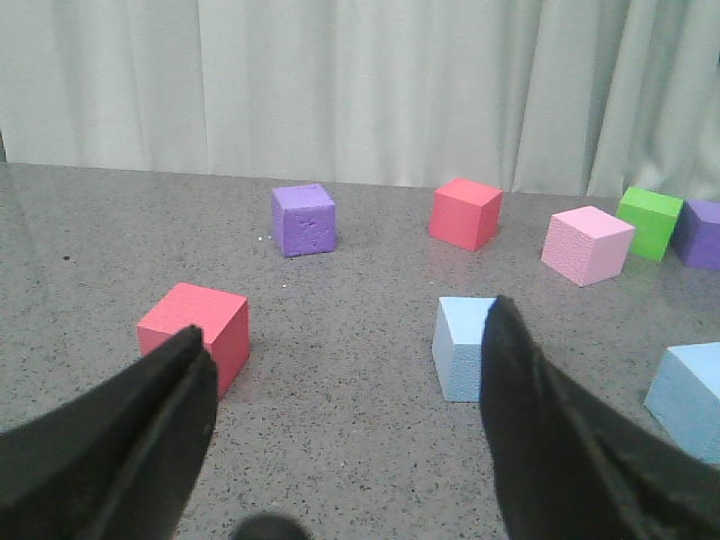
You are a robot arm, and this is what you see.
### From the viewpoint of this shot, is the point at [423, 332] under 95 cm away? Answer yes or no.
Yes.

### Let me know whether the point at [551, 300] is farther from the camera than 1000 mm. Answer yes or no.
No.

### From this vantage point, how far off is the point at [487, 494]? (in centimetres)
Around 36.7 cm.

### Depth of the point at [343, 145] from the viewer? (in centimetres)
Around 78.8 cm.

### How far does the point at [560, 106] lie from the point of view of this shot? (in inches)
Around 29.2 in.

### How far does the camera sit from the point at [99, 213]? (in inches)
Around 26.9 in.

